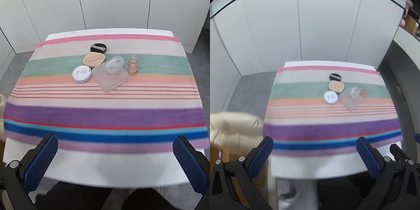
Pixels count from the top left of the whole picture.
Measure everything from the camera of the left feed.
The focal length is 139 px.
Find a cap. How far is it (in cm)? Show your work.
Pixel: (110, 76)
Opposite edges: (96, 82), (123, 67)
Size in the image = √((123 - 96)² + (82 - 67)²) = 31 px
Actual size ≈ 8.3 cm
Depth = focal length × actual size / size in the image = 139 × 8.3 / 31 = 37.2 cm
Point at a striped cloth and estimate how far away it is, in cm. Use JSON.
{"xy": [105, 116], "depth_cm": 33.3}
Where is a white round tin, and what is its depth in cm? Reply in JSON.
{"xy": [81, 73], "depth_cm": 38.2}
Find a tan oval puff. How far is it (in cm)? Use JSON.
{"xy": [93, 59], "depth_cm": 40.7}
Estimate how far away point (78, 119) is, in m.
0.33
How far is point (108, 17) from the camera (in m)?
0.88
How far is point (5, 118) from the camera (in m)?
0.33
